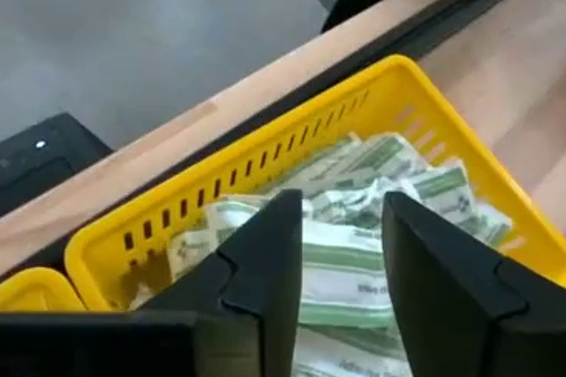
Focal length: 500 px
[request] Along the gripper's pointing direction, would the yellow bin at pixel [386, 99] lie beyond a 210 mm advance?
[reply] No.
[request] aim check on the yellow bin at pixel [386, 99], tolerance 10 mm
[reply] No.
